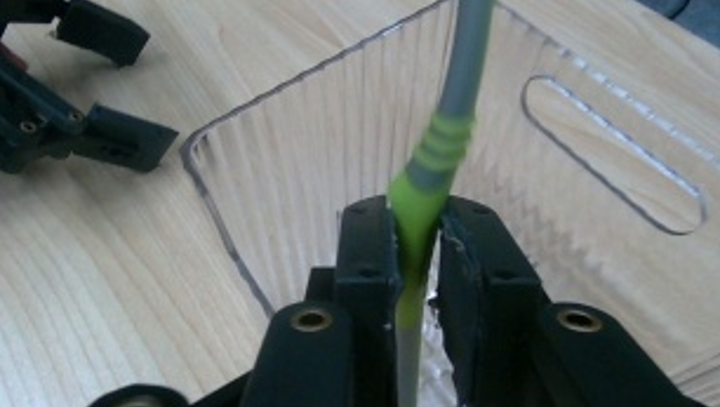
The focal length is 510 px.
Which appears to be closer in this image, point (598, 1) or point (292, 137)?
point (292, 137)

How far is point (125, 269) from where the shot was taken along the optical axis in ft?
0.705

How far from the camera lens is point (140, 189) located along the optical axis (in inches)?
9.47

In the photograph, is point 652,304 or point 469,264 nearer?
point 469,264

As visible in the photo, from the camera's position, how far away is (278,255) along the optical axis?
0.518 feet

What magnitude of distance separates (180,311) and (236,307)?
2.2 centimetres

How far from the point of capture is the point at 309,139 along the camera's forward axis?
0.142 metres

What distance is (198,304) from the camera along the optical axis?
20.6cm

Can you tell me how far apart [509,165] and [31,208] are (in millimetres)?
209

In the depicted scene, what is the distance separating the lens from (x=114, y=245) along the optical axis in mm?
222

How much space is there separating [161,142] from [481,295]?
19.6 cm

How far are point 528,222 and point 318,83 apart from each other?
0.079 metres

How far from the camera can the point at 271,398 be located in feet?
0.184

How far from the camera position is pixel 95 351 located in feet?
0.633

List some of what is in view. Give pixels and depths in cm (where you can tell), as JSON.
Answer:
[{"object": "clear ribbed plastic bin", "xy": [620, 189]}, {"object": "green-and-grey utensil handle", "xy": [429, 172], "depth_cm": 9.5}]

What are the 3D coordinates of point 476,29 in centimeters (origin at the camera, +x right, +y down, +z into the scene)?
(2.0, -3.0, 8.8)

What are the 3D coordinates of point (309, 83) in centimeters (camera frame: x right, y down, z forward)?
(-1.2, -3.0, 12.7)

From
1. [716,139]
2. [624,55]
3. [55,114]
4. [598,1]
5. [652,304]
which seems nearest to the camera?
[652,304]
